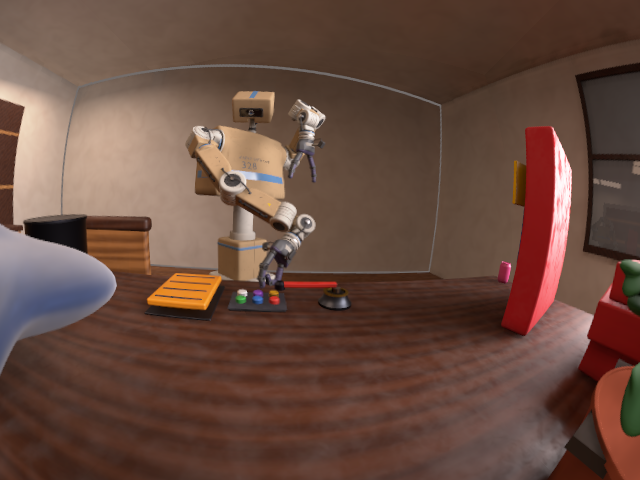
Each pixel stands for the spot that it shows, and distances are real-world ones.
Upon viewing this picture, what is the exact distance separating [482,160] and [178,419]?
387.9cm

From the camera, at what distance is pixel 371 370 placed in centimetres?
39.1

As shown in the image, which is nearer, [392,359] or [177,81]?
[392,359]

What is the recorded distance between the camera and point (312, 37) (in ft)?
7.313

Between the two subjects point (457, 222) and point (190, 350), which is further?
point (457, 222)

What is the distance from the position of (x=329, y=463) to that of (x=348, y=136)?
148.23 inches

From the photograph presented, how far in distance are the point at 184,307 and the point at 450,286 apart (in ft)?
3.100

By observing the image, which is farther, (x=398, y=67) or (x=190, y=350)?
(x=398, y=67)

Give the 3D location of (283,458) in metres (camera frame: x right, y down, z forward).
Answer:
(-0.042, 0.254, 0.201)

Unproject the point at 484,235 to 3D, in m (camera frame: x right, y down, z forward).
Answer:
(2.279, -0.062, 2.852)

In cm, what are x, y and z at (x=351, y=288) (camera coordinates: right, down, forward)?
(10.9, 16.9, 83.2)

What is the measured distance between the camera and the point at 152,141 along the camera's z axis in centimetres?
284.5

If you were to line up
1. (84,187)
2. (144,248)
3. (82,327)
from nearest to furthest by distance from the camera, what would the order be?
(82,327) → (144,248) → (84,187)

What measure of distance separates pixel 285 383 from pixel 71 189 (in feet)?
16.069

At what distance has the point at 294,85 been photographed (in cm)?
315.6

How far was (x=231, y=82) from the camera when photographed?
2.951 meters

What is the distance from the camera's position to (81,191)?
263.7 centimetres

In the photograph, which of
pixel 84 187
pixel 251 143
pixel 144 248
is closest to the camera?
pixel 144 248

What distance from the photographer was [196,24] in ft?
5.756

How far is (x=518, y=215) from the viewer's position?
2275 mm

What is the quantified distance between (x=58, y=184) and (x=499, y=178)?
6843mm

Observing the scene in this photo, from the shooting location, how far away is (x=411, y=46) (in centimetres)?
214.5

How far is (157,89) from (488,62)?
4.701m
